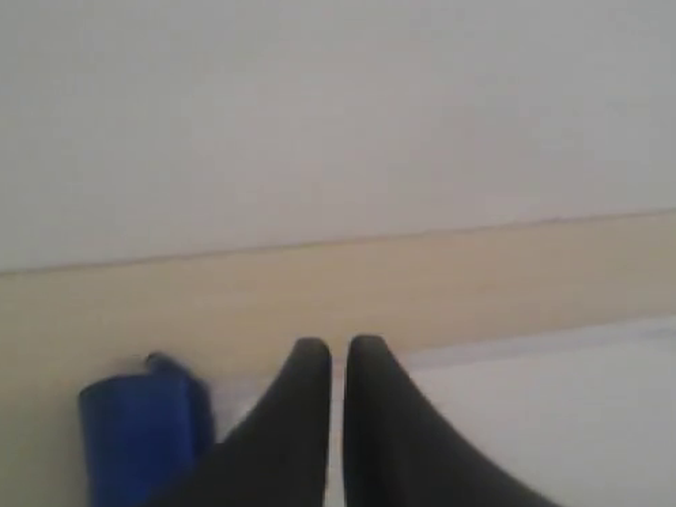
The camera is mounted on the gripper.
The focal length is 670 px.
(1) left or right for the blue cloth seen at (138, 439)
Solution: left
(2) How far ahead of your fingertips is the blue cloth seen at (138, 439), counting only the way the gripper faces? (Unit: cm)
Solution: 23.9 cm
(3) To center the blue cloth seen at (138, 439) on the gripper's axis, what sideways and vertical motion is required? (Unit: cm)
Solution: left: 12.5 cm and down: 18.5 cm
